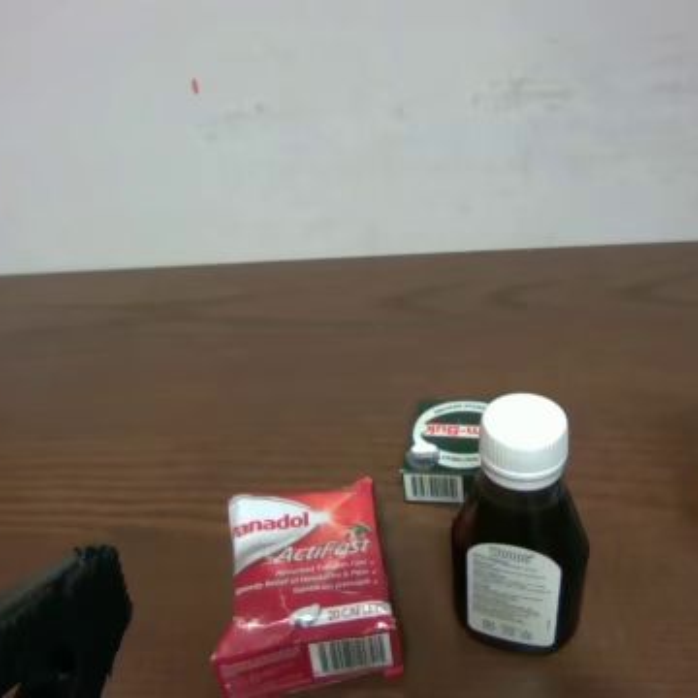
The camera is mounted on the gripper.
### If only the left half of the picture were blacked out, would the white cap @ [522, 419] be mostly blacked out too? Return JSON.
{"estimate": "no"}

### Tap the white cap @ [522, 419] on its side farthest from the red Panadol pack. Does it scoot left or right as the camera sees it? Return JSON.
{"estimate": "left"}

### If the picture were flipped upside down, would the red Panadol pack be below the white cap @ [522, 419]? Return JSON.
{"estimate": "no"}

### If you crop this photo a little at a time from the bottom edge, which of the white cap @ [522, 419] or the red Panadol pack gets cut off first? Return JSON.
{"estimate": "the red Panadol pack"}

